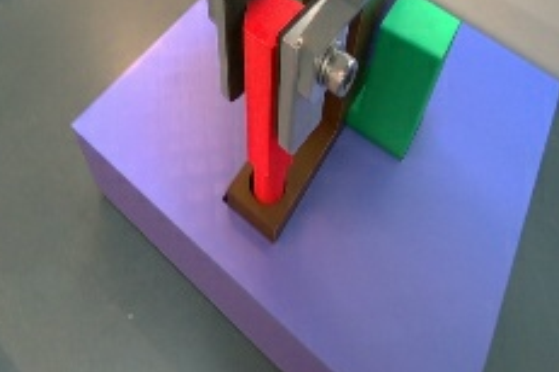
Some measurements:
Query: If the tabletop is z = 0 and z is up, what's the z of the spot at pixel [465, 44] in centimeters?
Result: 5.5 centimeters
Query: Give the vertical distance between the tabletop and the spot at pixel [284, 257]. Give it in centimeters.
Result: 5.3 centimeters
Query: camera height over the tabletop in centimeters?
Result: 21.9 centimeters
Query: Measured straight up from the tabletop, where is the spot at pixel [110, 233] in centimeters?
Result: 0.0 centimeters
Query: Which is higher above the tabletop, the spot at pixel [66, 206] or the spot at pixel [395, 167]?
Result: the spot at pixel [395, 167]
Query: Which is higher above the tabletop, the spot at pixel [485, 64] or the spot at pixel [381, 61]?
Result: the spot at pixel [381, 61]
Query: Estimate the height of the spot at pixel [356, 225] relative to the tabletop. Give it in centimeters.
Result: 5.4 centimeters
